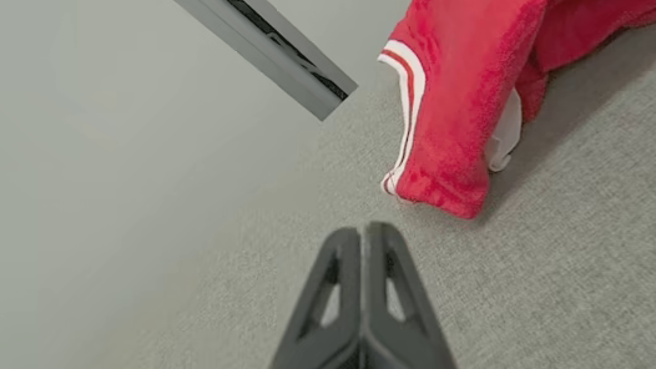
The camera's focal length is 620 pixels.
Query: Give the 3D distance separating point <654, 296> and point <631, 166>. I need it in metres.
Result: Around 0.055 meters.
Query: how far away is point <450, 155> from the camera in this shot
I need it in metres.
Result: Roughly 0.226 meters from the viewpoint.
Query: Roughly how far is point <593, 241> from point <498, 277> in the actual scene? I need it in metres.
Result: Just about 0.039 meters.
Query: I'm checking: point <498, 277> further than 0.1 meters from the camera? (Y/N)
Result: Y
Query: What distance is point <593, 241> from the camera at? I need it in metres.
Result: Somewhere near 0.215 meters.
Query: How far into the scene is point <576, 24>, counting from the camera? I need it in metres.
Result: Estimated at 0.235 meters.
Query: Which of the two, point <654, 296> or point <631, 166>, is further from the camera?
Result: Point <631, 166> is deeper.
Query: Estimate the real-world distance between point <576, 24> and point <450, 155>. I need it in metres.
Result: Best guess: 0.073 meters.
